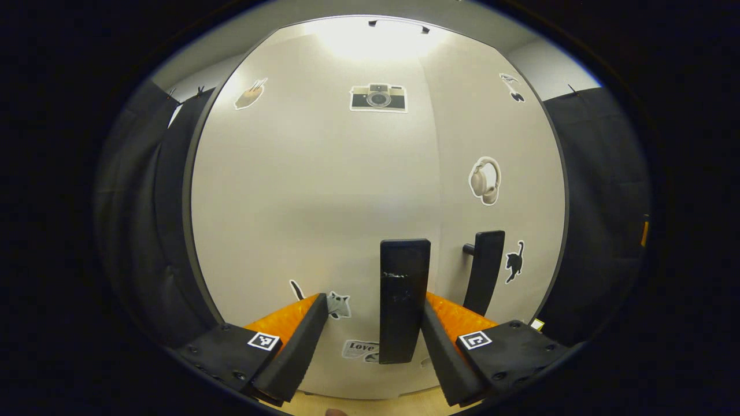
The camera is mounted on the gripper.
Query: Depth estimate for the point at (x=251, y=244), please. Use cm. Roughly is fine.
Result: 15 centimeters
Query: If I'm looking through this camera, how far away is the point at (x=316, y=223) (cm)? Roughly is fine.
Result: 15 centimeters
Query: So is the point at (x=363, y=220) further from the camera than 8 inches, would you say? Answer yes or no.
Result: no
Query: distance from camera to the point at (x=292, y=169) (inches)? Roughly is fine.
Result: 6 inches
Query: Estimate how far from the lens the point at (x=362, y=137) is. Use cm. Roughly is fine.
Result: 15 centimeters
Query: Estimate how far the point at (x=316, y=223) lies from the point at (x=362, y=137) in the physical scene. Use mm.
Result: 96 millimeters
